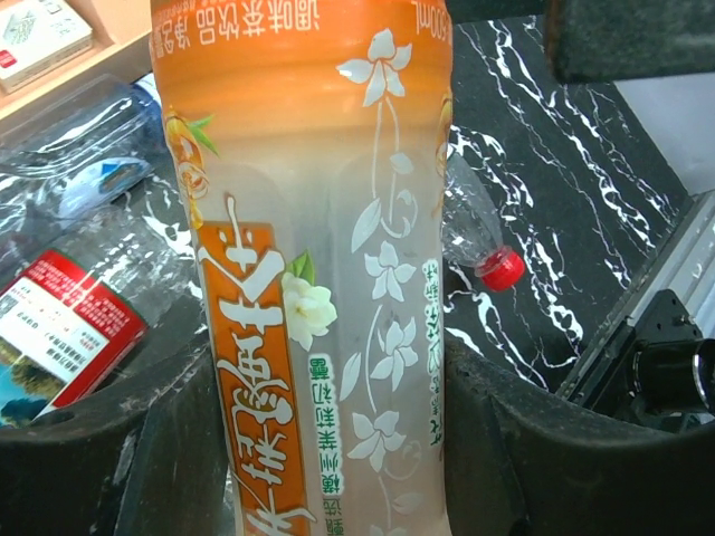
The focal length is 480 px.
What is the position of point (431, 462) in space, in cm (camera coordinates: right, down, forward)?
(1.6, 4.3, 10.7)

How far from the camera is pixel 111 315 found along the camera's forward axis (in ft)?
0.712

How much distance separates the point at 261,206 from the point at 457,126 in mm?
373

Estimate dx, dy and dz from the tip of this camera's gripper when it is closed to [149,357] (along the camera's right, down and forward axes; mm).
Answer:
(-113, 32, 125)

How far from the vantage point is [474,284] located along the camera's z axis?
394 mm

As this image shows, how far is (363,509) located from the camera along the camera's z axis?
0.100 metres

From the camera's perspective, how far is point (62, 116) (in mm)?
240

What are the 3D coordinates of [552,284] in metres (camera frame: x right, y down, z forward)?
(0.173, 0.014, 0.435)

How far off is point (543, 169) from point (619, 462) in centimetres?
46.0

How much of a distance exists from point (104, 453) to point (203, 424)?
44 mm

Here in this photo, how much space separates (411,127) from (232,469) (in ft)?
0.281

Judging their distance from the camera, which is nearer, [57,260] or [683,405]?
[57,260]

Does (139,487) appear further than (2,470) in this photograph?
Yes

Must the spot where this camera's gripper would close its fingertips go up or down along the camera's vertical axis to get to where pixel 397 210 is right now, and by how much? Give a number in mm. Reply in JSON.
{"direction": "up", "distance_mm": 31}

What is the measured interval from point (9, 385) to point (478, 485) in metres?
0.195

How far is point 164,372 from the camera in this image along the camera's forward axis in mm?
99

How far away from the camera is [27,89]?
245mm

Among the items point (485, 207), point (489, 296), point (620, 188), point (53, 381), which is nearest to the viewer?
point (53, 381)

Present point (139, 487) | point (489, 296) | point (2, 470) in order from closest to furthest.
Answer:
point (2, 470) < point (139, 487) < point (489, 296)

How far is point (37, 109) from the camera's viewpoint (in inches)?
9.47

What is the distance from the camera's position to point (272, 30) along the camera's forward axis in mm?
78

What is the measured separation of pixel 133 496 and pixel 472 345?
1.094ft

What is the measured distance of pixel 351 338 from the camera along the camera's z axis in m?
0.092

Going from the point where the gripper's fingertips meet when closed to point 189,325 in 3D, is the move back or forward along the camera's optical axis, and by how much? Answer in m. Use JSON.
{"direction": "forward", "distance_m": 0.139}

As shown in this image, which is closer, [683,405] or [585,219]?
[683,405]

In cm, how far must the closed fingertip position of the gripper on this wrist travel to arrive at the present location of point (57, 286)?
13.9

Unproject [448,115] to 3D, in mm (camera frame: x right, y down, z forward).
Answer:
(18, -31, 99)
